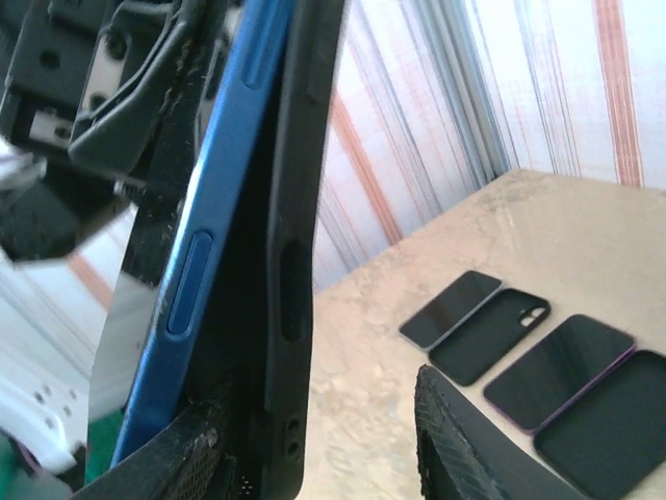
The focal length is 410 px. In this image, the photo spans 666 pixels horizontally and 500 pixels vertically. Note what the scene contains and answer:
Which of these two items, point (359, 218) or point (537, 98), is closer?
point (537, 98)

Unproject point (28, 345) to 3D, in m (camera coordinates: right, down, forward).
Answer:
(-0.515, 0.167, 0.693)

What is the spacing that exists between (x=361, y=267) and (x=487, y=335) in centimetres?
32.3

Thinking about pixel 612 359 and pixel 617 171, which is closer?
pixel 612 359

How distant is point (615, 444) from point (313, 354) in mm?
388

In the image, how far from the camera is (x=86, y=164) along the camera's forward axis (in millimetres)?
149

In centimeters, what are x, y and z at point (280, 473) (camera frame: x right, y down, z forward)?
(-1.2, 5.2, 9.4)

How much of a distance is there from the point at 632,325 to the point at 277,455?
0.462m

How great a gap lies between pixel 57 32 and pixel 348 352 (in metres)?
0.515

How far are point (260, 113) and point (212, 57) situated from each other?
0.036 meters

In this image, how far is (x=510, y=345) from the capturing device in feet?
1.515

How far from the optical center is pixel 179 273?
73 millimetres

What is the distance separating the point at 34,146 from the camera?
154mm

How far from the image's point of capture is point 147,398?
7.7 cm

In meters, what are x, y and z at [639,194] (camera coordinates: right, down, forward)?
(0.447, -0.077, 0.587)

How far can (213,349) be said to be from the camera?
0.087 m

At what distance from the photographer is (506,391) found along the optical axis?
0.418 meters

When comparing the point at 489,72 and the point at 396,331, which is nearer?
the point at 396,331

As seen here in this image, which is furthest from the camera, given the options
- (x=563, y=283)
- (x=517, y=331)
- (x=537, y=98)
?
(x=537, y=98)

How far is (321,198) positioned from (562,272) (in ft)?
1.415

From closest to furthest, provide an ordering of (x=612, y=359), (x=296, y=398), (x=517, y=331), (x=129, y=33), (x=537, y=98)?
1. (x=296, y=398)
2. (x=129, y=33)
3. (x=612, y=359)
4. (x=517, y=331)
5. (x=537, y=98)

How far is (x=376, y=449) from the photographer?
43.7cm

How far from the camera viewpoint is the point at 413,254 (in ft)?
2.403
